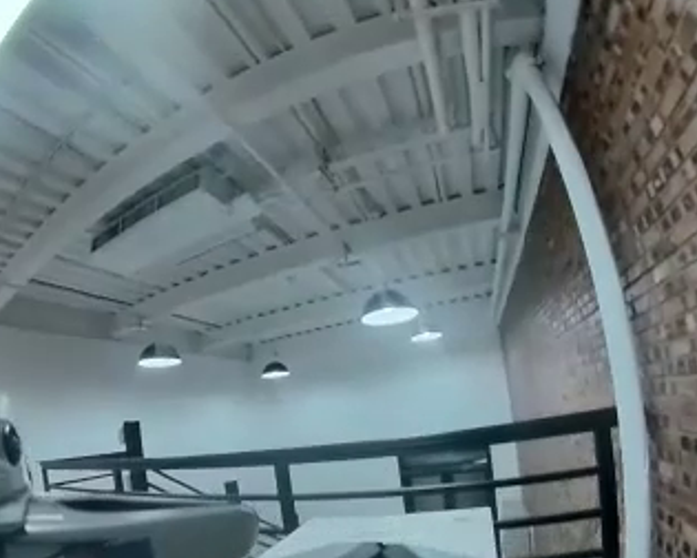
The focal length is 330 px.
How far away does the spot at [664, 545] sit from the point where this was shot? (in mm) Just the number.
624
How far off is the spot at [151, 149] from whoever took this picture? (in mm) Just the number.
1998
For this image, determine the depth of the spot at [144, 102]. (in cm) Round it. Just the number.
191
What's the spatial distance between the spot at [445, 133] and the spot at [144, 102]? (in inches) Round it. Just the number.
71
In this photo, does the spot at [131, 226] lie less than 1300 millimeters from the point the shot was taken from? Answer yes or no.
No.
